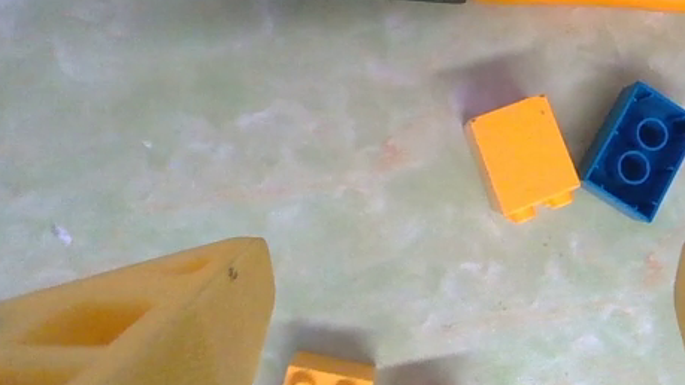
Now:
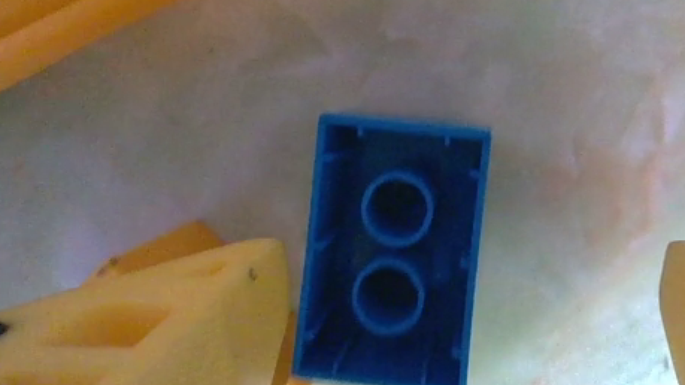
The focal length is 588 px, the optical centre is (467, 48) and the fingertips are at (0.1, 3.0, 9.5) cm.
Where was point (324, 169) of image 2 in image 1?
[630, 103]
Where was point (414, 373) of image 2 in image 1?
[632, 205]
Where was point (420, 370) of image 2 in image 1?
[635, 205]
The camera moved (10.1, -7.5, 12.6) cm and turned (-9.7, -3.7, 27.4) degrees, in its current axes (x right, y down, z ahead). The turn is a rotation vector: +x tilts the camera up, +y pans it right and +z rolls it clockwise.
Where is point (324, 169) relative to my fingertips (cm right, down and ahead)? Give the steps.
Same point in image 1: (630, 103)
Lens distortion: small
With the camera's turn undone = (630, 103) rotated by (9.7, 3.7, -27.4) degrees = (656, -86)
Disparity in x = 656 - 324 = 332 px
Pixels from centre = 656 - 467 = 189 px
Depth = (focal length × move right - pixels from centre × move ahead) / disparity = (588 × 10.1 - 189 × 12.6) / 332 = (5938.8 - 2381.4) / 332 = 3557.4 / 332 = 10.7 cm
Right of the camera = (x - centre x) × depth / focal length = (324 - 467) × 10.7 / 588 = -2.6 cm
Down from the camera = (y - centre y) × depth / focal length = (169 - 48) × 10.7 / 588 = 2.2 cm
From the fingertips = (right, down, depth) - fingertips = (-2.6, 2.2, 10.7) - (0.1, 3.0, 9.5) = (-2.7, -0.8, 1.2) cm
Would closing now pinch that exact spot? maybe
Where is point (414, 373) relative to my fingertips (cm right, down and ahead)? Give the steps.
Same point in image 1: (632, 205)
Lens distortion: small
With the camera's turn undone = (632, 205) rotated by (9.7, 3.7, -27.4) degrees = (700, 6)
Disparity in y = 6 - 373 = -367 px
Pixels from centre = 6 - 48 = -42 px
Depth = (focal length × move down - pixels from centre × move ahead) / disparity = (588 × (-7.5) - (-42) × 12.6) / (-367) = (-4410 - (-529.2)) / (-367) = -3880.8 / (-367) = 10.6 cm
Right of the camera = (x - centre x) × depth / focal length = (414 - 467) × 10.6 / 588 = -1.0 cm
Down from the camera = (y - centre y) × depth / focal length = (373 - 48) × 10.6 / 588 = 5.9 cm
From the fingertips = (right, down, depth) - fingertips = (-1.0, 5.9, 10.6) - (0.1, 3.0, 9.5) = (-1.1, 2.9, 1.1) cm
Would closing now pinch that exact spot? no
